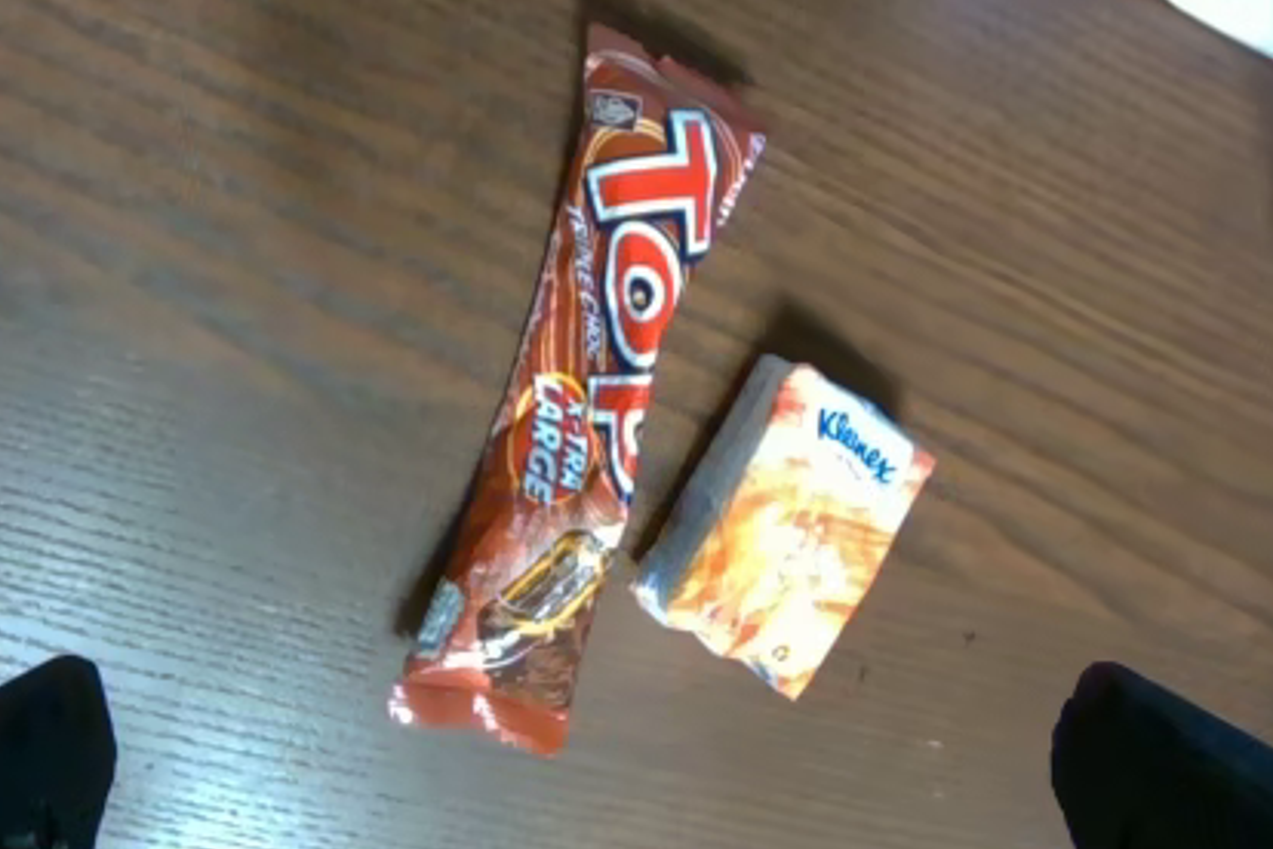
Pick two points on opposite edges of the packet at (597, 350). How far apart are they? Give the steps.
Actual size ≈ 16.9 cm
Edges: (483, 731), (682, 68)
Apparent size = √((682 − 483)² + (731 − 68)²) = 692 px
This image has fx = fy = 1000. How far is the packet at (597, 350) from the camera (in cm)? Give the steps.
Distance = focal length × actual size / apparent size = 1000 × 16.9 / 692 = 24.4 cm
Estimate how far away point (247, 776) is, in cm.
25.1
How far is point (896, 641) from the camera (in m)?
0.302
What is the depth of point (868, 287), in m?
0.282
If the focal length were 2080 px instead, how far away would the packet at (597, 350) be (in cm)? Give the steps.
Distance = focal length × actual size / apparent size = 2080 × 16.9 / 692 = 50.8 cm
